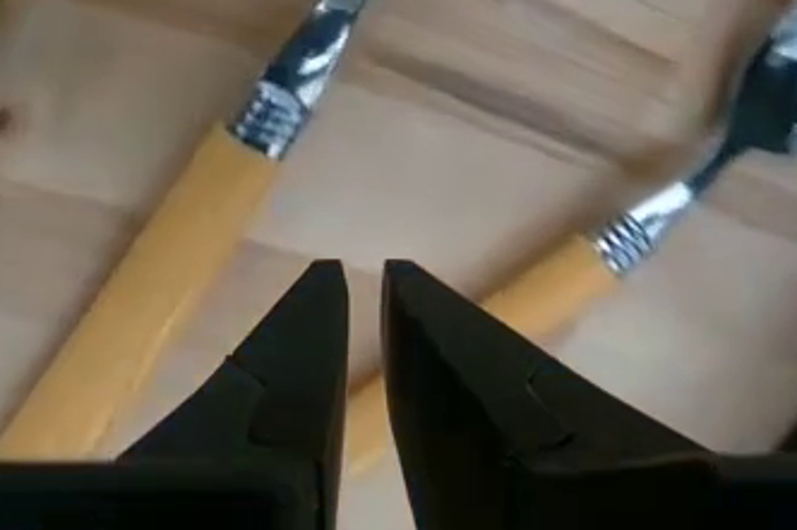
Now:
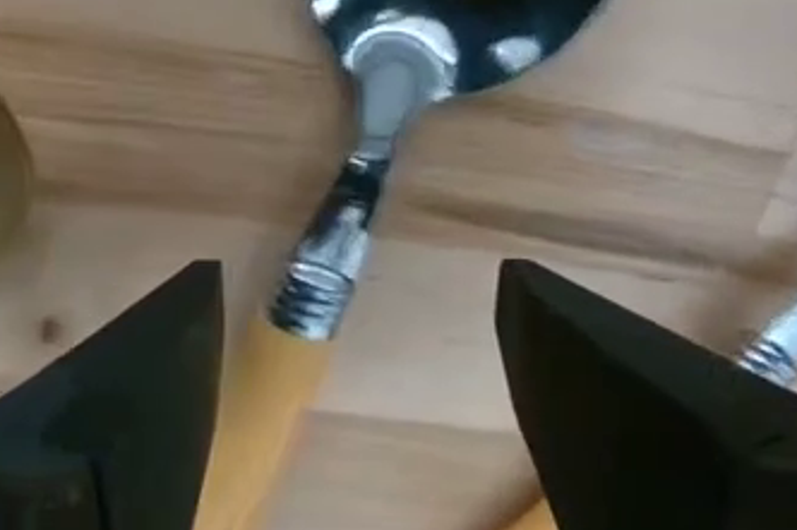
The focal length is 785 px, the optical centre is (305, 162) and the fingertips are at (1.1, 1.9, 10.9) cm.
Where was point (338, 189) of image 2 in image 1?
[310, 23]
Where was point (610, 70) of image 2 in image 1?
out of view
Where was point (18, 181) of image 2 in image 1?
out of view
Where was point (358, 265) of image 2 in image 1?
[316, 96]
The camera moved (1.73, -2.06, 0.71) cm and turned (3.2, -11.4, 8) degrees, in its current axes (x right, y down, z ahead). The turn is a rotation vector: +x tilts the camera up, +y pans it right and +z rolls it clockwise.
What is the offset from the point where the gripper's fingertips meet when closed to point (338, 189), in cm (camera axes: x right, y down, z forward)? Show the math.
Match in image 1: (310, 23)
Lens distortion: small
Corrected for the turn = (310, 23) rotated by (-3.2, 11.4, -8) degrees = (451, 55)
Disparity in y = 55 - 189 = -134 px
Pixels from centre = 55 - 162 = -107 px
Depth = (focal length * move down - pixels from centre * move ahead) / disparity = (785 * (-2.06) - (-107) * 0.71) / (-134) = (-1617.1 - (-75.97)) / (-134) = -1541.13 / (-134) = 11.5 cm
Right of the camera = (x - centre x) * depth / focal length = (338 - 305) * 11.5 / 785 = 0.5 cm
Down from the camera = (y - centre y) * depth / focal length = (189 - 162) * 11.5 / 785 = 0.4 cm
From the fingertips = (right, down, depth) - fingertips = (0.5, 0.4, 11.5) - (1.1, 1.9, 10.9) = (-0.6, -1.5, 0.6) cm
Would closing now pinch that exact spot? maybe
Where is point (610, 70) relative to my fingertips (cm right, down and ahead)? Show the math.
Match in image 1: out of view, so can't triangulate
Depth ~ 11.4 cm
Right of the camera = (x - centre x) * depth / focal length = (610 - 305) * 11.4 / 785 = 4.4 cm
Down from the camera = (y - centre y) * depth / focal length = (70 - 162) * 11.4 / 785 = -1.3 cm
From the fingertips = (right, down, depth) - fingertips = (4.4, -1.3, 11.4) - (1.1, 1.9, 10.9) = (3.3, -3.2, 0.5) cm
Would closing now pinch that exact spot? no
